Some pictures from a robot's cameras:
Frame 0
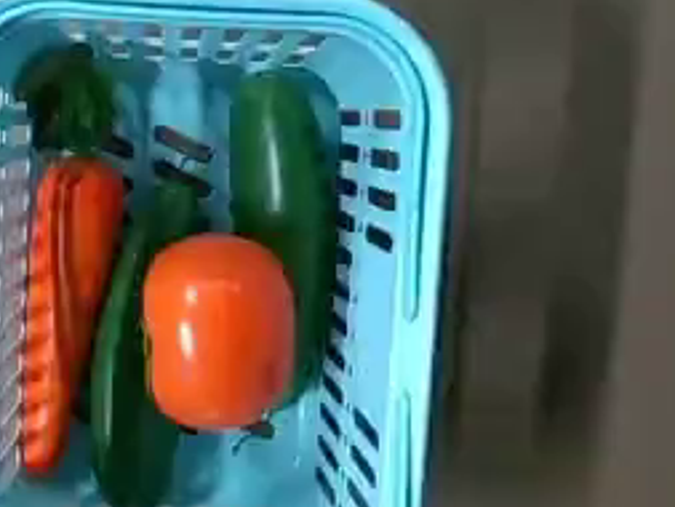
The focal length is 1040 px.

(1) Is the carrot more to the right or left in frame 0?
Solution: Left
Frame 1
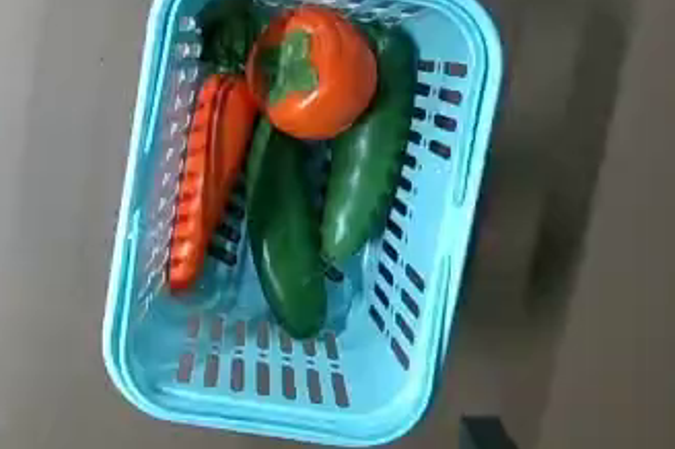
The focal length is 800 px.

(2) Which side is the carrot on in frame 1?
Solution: Left
